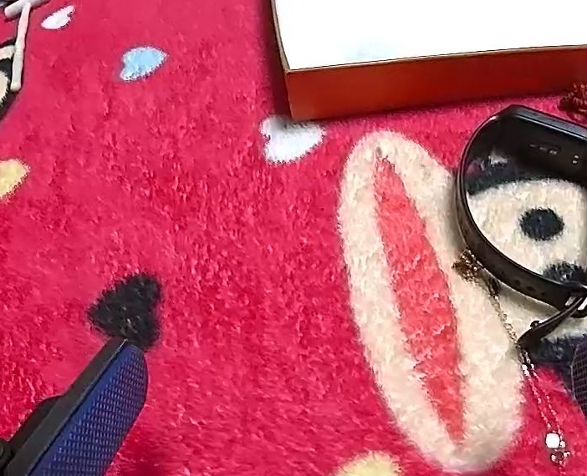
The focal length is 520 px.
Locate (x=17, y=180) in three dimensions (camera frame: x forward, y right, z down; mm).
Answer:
(245, -148, -27)

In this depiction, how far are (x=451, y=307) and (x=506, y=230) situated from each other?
0.137 ft

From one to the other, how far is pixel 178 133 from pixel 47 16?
8.25 inches

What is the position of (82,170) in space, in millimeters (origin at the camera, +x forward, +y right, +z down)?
(242, -107, -32)

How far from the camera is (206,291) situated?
7.71 inches

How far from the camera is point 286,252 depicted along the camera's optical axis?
0.201 meters

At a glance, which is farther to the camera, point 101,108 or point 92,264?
point 101,108

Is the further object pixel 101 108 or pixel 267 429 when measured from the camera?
pixel 101 108

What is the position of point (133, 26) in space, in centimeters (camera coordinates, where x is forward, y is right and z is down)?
(31.4, -11.1, -13.9)

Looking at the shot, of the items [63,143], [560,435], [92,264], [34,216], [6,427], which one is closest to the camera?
[560,435]

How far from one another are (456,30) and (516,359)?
0.633 ft

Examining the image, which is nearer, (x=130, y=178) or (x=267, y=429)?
(x=267, y=429)

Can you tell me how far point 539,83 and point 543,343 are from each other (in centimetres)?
13.6

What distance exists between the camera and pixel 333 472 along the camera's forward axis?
0.153 m

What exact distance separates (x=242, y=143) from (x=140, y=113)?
67 mm

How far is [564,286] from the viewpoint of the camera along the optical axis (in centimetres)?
16.0

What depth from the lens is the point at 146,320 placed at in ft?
0.630

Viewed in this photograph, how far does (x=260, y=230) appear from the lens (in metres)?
0.208

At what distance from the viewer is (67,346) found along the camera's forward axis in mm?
190

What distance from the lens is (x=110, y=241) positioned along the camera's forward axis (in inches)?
8.46

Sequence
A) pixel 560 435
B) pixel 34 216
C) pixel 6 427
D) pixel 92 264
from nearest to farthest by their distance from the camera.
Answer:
pixel 560 435
pixel 6 427
pixel 92 264
pixel 34 216

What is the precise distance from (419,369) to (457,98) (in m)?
0.135

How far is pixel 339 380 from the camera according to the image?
17.0 cm
